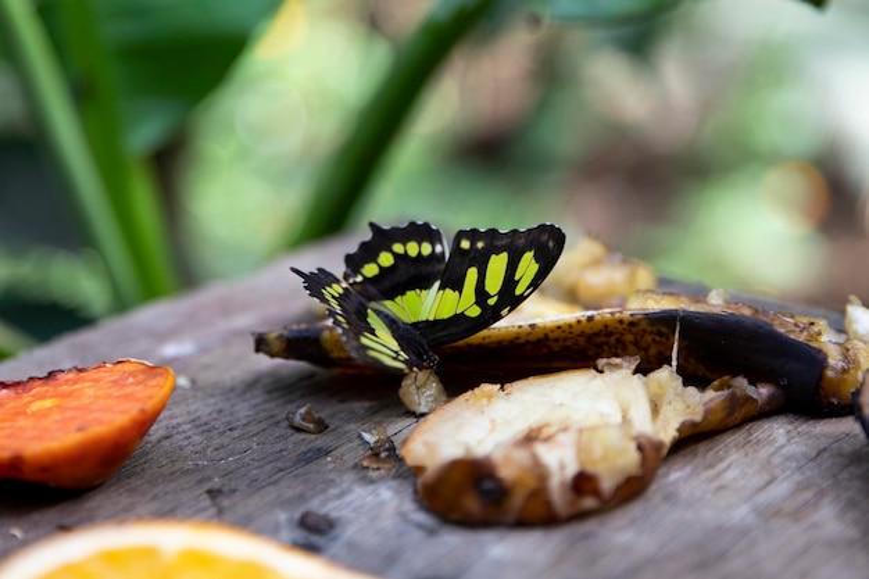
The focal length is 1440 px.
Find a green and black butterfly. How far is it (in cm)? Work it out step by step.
Location: (429, 289)
Edge pixels: (329, 314), (562, 247)
Apparent span = sqrt((562 - 329)^2 + (314 - 247)^2) = 242 px
Real span: about 6.9 cm
Depth = focal length * real span / apparent span = 1440 * 6.9 / 242 = 41.1 cm
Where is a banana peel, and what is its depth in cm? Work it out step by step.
Location: (646, 338)
Edge pixels: (254, 338), (866, 354)
Apparent span = sqrt((866 - 254)^2 + (354 - 338)^2) = 612 px
Real span: about 17.2 cm
Depth = focal length * real span / apparent span = 1440 * 17.2 / 612 = 40.5 cm
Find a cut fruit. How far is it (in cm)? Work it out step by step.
Location: (549, 445)
Edge pixels: (418, 475), (701, 406)
Apparent span = sqrt((701 - 418)^2 + (475 - 406)^2) = 291 px
Real span: about 7.3 cm
Depth = focal length * real span / apparent span = 1440 * 7.3 / 291 = 36.1 cm
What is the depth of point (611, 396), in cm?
37.9
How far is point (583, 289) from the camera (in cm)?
47.6
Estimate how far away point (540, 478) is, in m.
0.35
